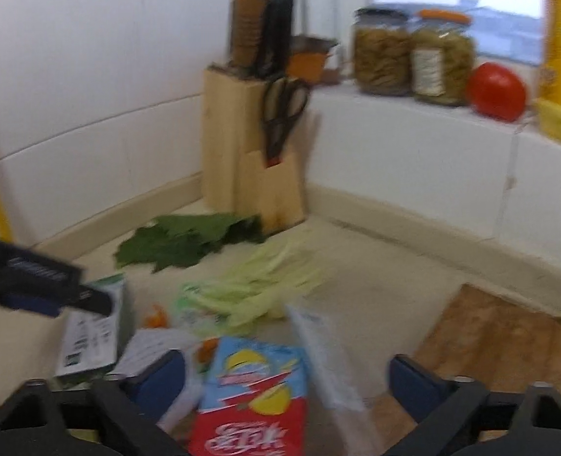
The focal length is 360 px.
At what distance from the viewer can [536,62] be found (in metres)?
0.38

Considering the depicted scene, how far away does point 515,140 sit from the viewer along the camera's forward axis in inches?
11.95

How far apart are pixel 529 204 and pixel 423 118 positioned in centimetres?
14.8

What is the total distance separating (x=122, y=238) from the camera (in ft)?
1.62

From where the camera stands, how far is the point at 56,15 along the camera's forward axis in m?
0.34

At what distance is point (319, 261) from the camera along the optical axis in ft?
1.35

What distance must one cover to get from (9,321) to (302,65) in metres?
0.52

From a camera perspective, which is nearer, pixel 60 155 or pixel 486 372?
pixel 486 372

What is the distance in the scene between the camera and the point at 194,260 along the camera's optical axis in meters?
0.43

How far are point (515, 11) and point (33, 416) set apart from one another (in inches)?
23.46

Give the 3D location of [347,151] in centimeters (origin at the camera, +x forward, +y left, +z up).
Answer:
(46.0, -8.6, 10.0)

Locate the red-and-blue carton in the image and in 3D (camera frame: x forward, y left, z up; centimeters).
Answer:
(254,406), at (19.7, 1.6, -10.5)

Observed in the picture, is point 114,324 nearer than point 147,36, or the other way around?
point 114,324

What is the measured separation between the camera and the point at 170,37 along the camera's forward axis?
1.559ft

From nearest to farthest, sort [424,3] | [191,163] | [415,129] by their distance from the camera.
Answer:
[415,129]
[424,3]
[191,163]

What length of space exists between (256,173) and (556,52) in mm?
361

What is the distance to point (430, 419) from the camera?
0.07m

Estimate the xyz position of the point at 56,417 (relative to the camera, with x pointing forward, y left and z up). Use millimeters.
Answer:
(61, 50, -40)
